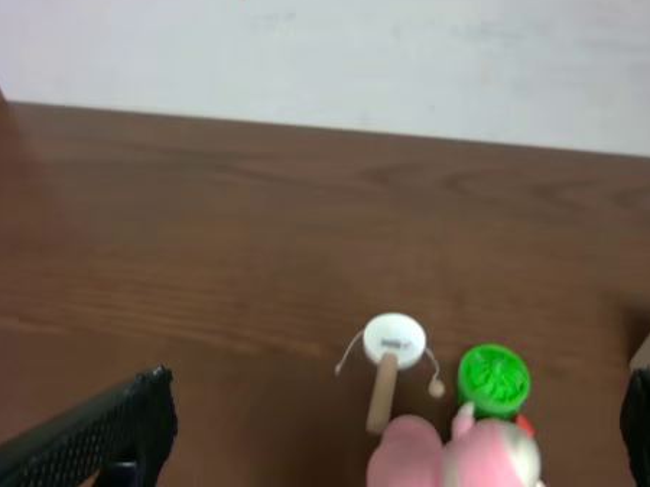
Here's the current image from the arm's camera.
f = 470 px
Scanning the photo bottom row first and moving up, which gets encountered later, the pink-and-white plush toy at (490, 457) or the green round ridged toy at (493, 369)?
the green round ridged toy
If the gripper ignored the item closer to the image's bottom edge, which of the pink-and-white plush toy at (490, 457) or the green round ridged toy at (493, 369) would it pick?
the green round ridged toy
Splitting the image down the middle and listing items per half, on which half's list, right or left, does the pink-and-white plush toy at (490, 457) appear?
right
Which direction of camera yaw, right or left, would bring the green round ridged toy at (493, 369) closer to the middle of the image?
right
